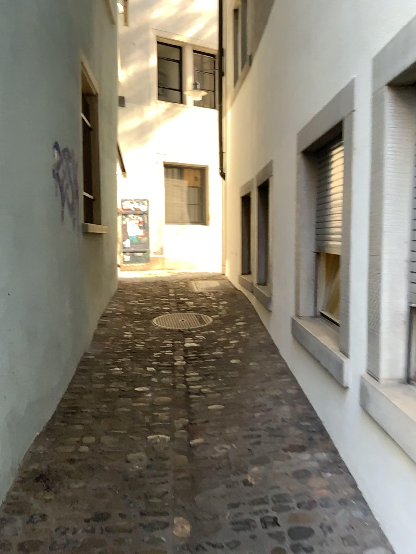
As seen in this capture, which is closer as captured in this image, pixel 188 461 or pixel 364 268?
pixel 364 268

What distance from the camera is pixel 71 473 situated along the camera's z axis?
2.25 metres

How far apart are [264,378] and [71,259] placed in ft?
5.87

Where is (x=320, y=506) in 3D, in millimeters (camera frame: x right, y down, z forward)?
(482, 997, 1998)

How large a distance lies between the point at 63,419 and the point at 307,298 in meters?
1.81

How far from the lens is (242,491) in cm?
213

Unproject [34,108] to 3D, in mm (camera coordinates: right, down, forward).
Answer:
(-973, -935, 2588)

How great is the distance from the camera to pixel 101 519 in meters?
1.94

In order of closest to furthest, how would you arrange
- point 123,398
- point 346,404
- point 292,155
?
point 346,404 < point 123,398 < point 292,155

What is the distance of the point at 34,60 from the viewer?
102 inches

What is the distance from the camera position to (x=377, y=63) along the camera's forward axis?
5.94 feet

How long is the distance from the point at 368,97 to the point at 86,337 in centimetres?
334

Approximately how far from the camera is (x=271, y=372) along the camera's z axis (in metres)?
3.58

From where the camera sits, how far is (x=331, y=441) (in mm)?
2496

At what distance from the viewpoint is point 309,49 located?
2.94 metres

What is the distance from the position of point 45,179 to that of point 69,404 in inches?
56.9

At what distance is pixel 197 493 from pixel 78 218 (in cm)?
266

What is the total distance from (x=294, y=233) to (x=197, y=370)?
1.31 meters

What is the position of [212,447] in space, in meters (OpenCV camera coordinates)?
(0.02, 0.94, 2.51)

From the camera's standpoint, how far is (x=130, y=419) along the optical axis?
283cm

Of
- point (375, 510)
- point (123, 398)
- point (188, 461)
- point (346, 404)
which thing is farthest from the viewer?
point (123, 398)

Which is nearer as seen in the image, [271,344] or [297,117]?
[297,117]
